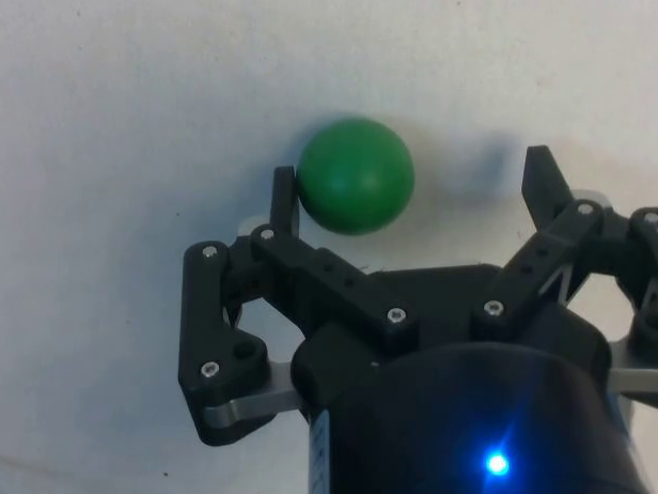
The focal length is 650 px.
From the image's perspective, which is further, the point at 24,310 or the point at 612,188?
the point at 24,310

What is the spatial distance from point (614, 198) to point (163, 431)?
0.925 feet

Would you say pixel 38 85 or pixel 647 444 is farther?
pixel 647 444

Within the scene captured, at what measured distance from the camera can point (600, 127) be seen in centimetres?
25.5

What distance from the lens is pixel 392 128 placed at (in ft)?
0.843

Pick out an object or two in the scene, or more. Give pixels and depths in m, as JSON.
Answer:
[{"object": "ball", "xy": [355, 174], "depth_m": 0.221}]

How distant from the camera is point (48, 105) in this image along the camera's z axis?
0.254m

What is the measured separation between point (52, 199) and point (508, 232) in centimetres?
20.0

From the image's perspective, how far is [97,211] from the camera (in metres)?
0.286

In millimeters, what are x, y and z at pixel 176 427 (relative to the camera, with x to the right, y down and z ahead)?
(-91, 108, 390)

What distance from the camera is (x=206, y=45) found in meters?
0.237

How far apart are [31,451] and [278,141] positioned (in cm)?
28.0

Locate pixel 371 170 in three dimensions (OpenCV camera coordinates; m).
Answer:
(0.014, -0.026, 0.222)

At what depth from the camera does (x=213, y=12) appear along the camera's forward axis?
23.0 cm

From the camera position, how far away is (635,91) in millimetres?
246

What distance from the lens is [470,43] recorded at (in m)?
0.235

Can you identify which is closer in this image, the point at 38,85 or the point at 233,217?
the point at 38,85

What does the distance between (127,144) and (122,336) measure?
0.386ft
